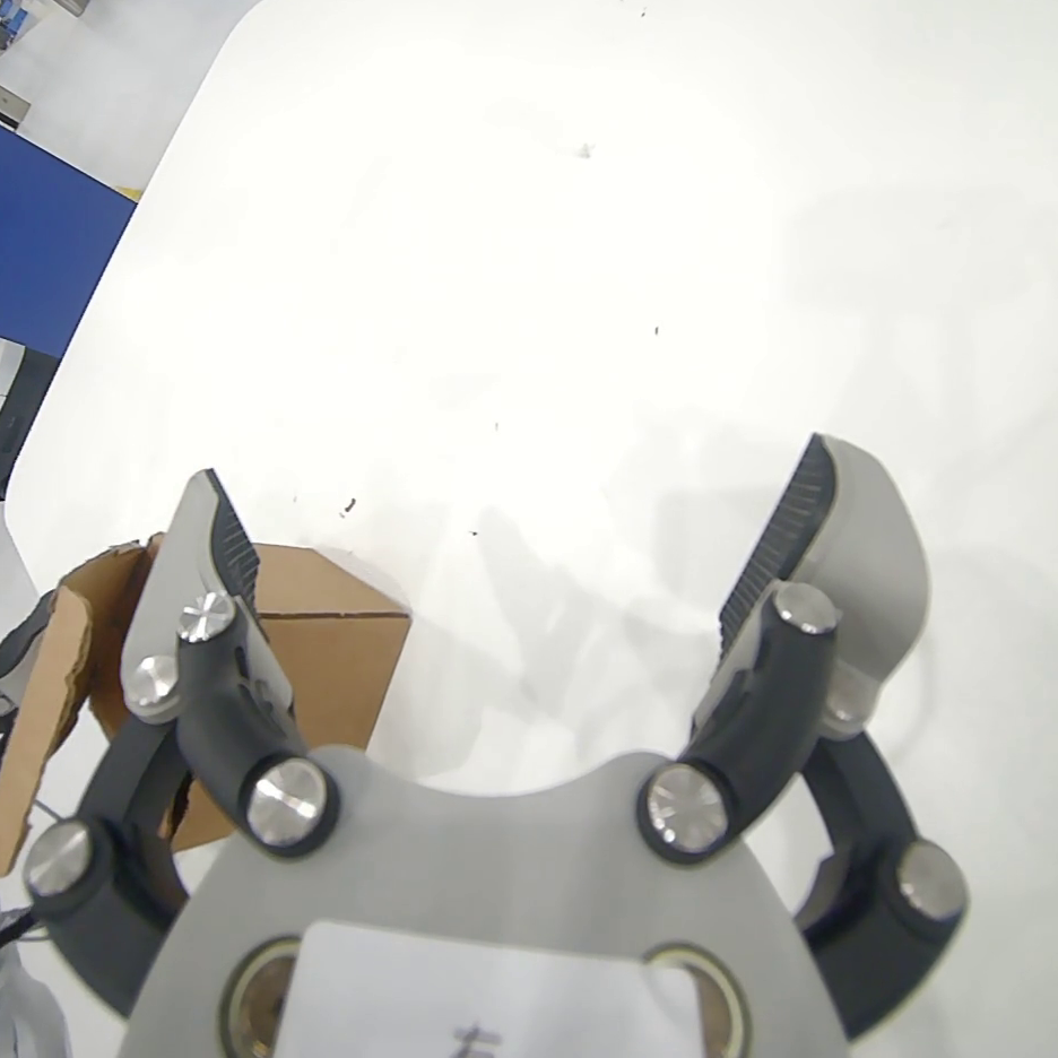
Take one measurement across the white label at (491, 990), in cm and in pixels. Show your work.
Actual size ≈ 3.4 cm
Opposite edges: (289, 990), (694, 990)
Apparent size = 694 - 289 = 405 px
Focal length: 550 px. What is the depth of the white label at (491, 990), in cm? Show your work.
Distance = focal length · actual size / apparent size = 550 · 3.4 / 405 = 4.6 cm
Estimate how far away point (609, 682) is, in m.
0.185
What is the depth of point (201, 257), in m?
0.436
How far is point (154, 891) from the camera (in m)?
0.065
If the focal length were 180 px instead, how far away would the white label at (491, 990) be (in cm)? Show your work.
Distance = focal length · actual size / apparent size = 180 · 3.4 / 405 = 1.5 cm
